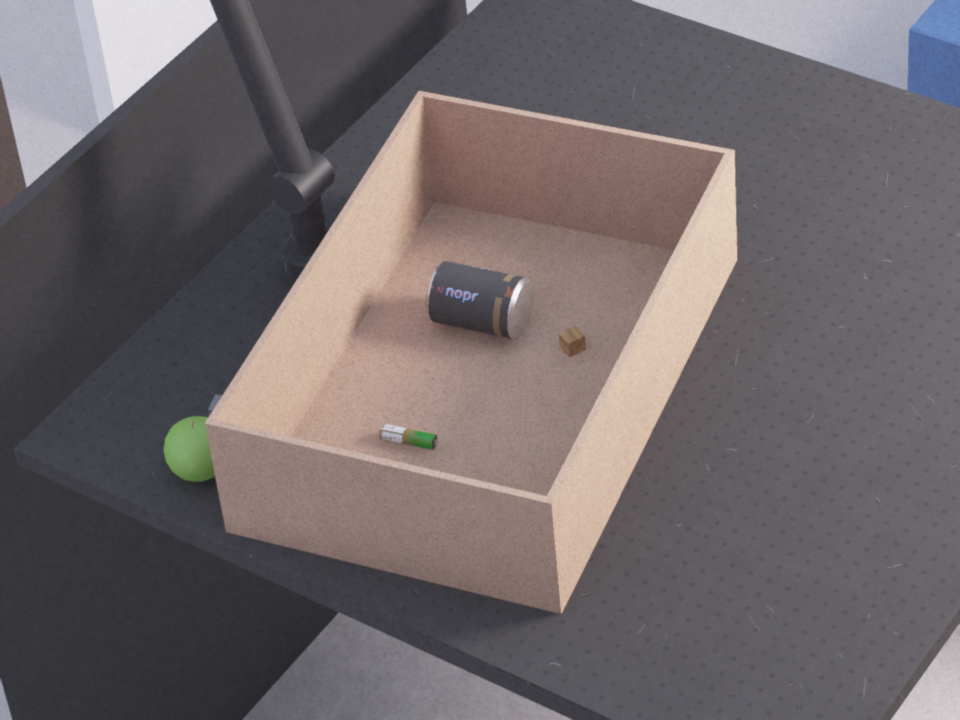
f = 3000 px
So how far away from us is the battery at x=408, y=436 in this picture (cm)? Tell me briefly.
About 340 cm.
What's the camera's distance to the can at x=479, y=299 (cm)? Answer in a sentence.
The can at x=479, y=299 sits about 349 cm away.
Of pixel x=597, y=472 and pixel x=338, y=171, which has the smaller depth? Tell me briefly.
Pixel x=597, y=472, by the look of it.
